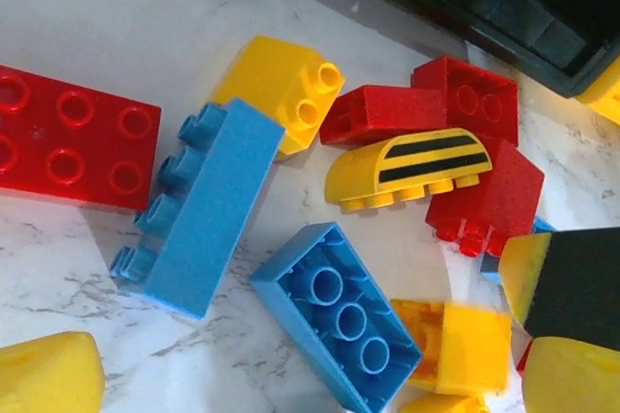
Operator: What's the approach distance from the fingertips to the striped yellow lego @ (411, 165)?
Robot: About 10.4 cm along the axis.
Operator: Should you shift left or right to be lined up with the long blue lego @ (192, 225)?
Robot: Pretty sure it's left.
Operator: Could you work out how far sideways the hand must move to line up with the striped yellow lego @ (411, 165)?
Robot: Roughly 3.5 cm to the right.
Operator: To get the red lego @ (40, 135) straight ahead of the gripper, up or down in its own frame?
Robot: It's up in the gripper's frame.
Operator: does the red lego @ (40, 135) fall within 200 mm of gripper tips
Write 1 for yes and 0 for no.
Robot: 1
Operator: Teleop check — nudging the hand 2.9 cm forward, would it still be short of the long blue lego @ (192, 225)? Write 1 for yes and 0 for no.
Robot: 1
